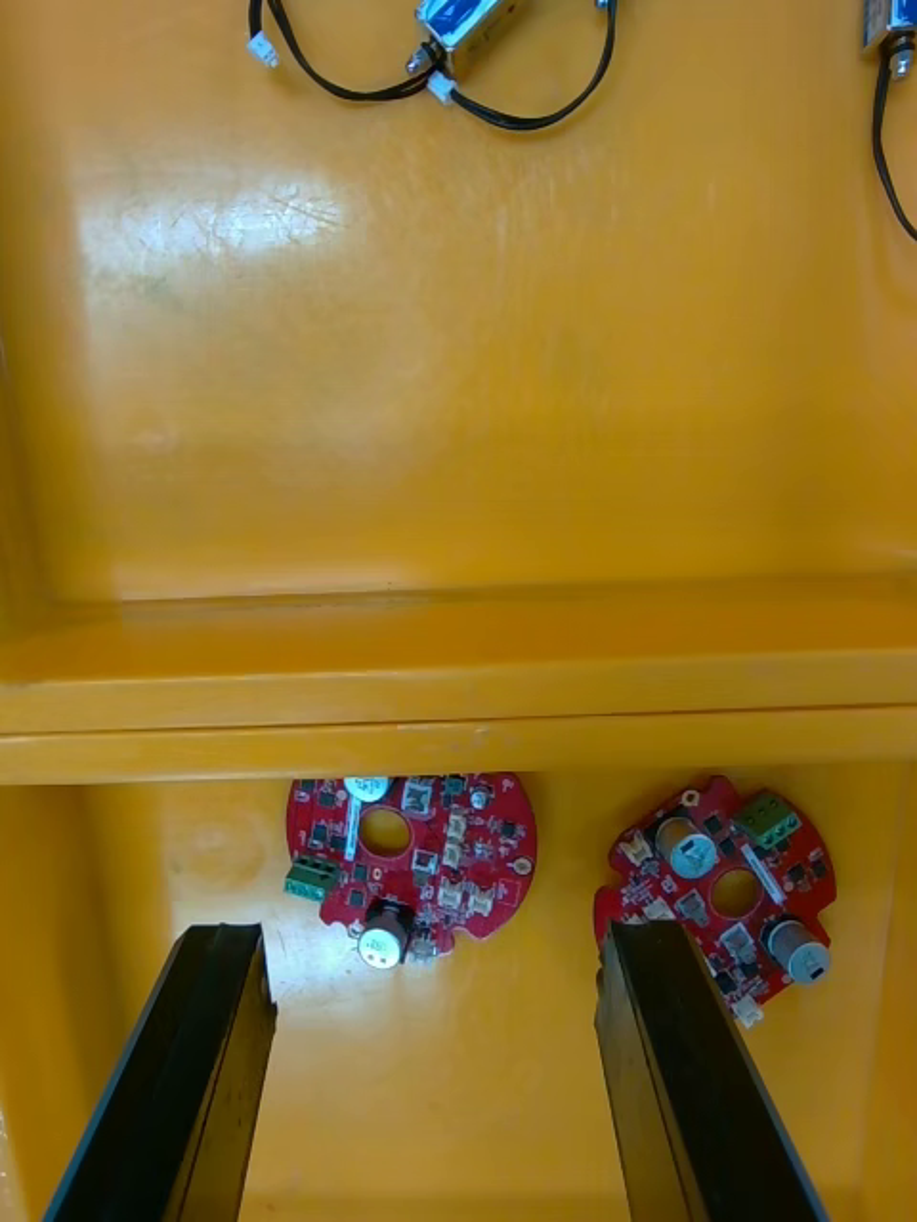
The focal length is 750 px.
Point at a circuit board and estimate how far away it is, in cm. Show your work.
Location: (793, 871)
Edges: (624, 833), (826, 946)
Size in pixels = sqrt((826 - 624)^2 + (946 - 833)^2) = 231 px
Actual size: about 8.2 cm
Distance from the camera = focal length * actual size / size in pixels = 750 * 8.2 / 231 = 26.6 cm
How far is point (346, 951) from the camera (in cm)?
29.0
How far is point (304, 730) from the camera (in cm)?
20.0
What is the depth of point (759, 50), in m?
0.214
